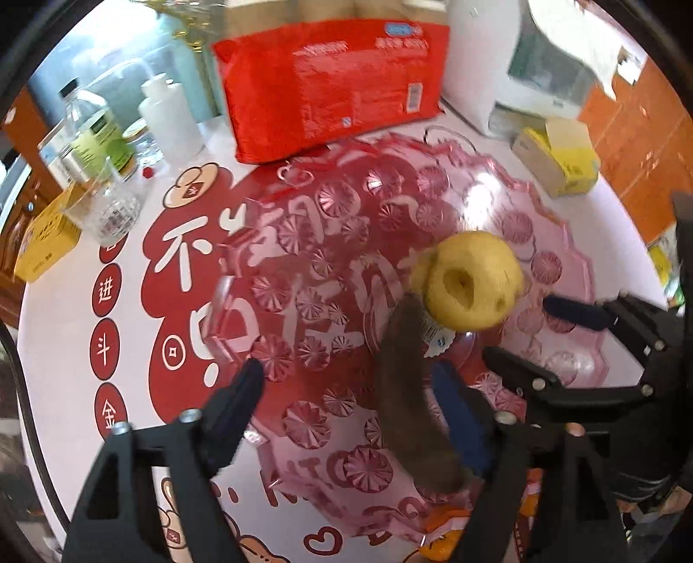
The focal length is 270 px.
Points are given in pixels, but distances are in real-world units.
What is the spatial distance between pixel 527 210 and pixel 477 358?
5.23 inches

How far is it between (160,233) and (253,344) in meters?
0.197

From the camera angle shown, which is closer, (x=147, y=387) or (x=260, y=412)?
(x=260, y=412)

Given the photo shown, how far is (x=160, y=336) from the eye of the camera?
189 millimetres

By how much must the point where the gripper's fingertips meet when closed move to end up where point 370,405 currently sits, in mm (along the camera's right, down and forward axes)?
(18, 44, 45)

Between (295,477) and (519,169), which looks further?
(519,169)

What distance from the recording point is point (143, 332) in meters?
0.189

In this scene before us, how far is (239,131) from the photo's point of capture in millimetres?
218

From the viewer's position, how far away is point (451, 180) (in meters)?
0.198

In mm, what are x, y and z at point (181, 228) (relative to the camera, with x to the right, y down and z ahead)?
(-167, -67, 231)

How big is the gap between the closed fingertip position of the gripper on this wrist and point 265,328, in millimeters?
51

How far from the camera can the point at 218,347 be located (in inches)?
4.75

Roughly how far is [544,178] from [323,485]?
0.409 meters

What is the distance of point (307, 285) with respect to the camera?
0.186 meters

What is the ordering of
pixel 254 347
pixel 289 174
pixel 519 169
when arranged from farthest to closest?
1. pixel 519 169
2. pixel 289 174
3. pixel 254 347

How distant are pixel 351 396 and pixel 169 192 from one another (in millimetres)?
298

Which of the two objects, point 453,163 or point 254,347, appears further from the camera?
point 453,163

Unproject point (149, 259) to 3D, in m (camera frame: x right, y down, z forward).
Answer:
(-0.199, -0.035, 0.217)

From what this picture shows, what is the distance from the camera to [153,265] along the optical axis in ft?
0.705

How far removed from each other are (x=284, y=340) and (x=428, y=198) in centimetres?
16.3

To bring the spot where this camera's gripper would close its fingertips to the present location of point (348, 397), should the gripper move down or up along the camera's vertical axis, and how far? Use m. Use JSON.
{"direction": "down", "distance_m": 0.035}

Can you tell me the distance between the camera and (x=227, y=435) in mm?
72

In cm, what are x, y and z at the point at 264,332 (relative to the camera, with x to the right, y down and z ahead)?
(-4.6, 2.2, 14.7)

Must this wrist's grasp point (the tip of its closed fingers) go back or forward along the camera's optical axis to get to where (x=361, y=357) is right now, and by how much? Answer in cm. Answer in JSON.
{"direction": "forward", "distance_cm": 5.7}

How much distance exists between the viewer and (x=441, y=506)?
0.474 feet

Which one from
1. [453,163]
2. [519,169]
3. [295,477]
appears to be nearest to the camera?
[295,477]

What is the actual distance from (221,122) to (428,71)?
0.970 ft
